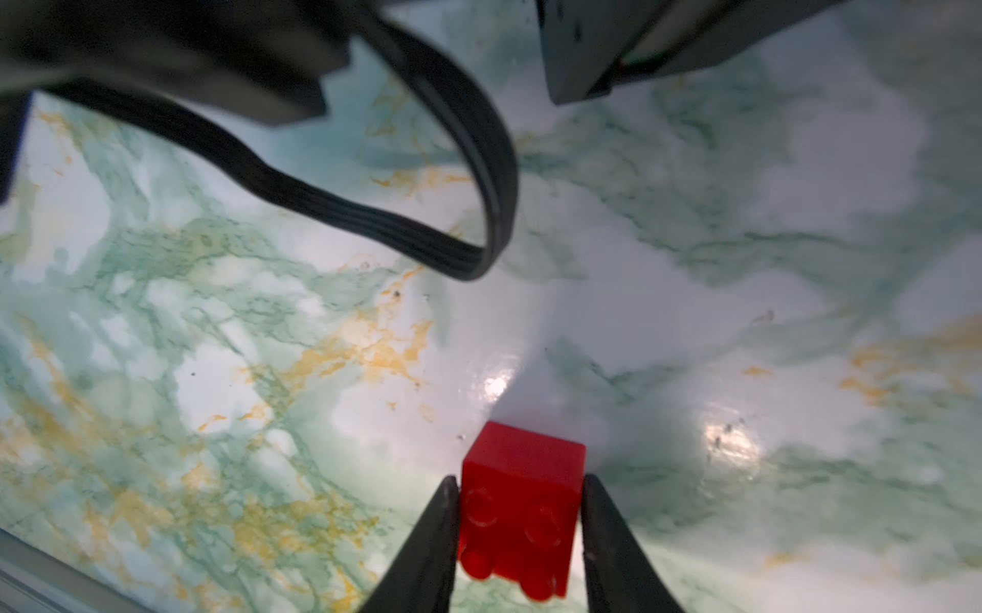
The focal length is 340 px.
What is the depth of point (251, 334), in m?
0.13
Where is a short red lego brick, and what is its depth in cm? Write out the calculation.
Pixel: (523, 469)
Edges: (460, 502), (576, 520)
Span in the image = √((576 − 460)² + (520 − 502)²) = 117 px
True span ≈ 2.8 cm
Depth = focal length × true span ÷ span in the image = 340 × 2.8 ÷ 117 = 8.1 cm
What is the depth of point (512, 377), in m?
0.10
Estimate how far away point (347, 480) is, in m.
0.13
